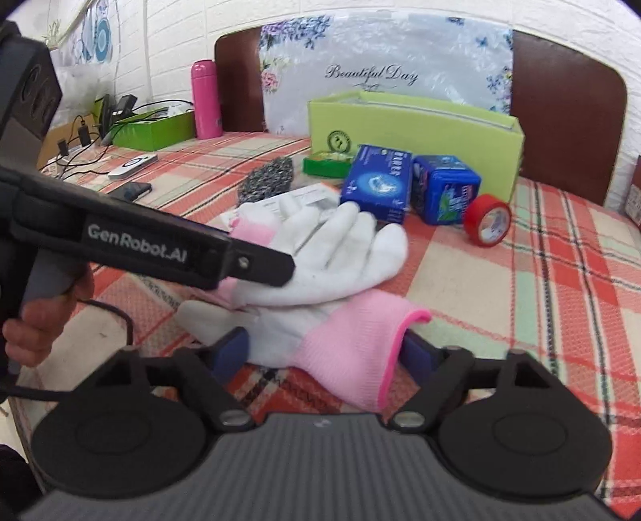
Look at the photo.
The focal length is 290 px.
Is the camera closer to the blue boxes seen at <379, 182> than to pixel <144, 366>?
no
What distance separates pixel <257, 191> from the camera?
27.4 cm
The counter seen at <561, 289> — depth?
18.7 cm
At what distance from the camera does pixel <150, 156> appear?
46.4 cm
